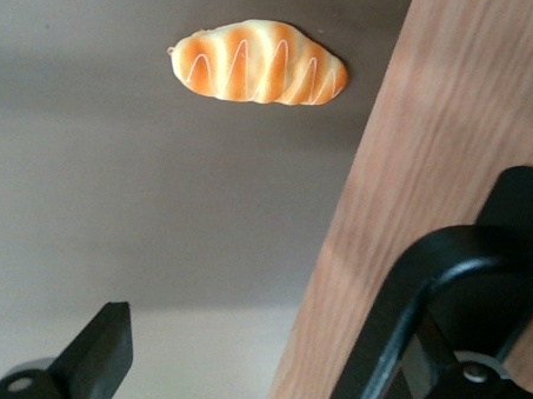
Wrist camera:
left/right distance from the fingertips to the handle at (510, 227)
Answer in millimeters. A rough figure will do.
72 millimeters to the right.
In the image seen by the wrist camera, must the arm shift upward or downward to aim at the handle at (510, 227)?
Up.
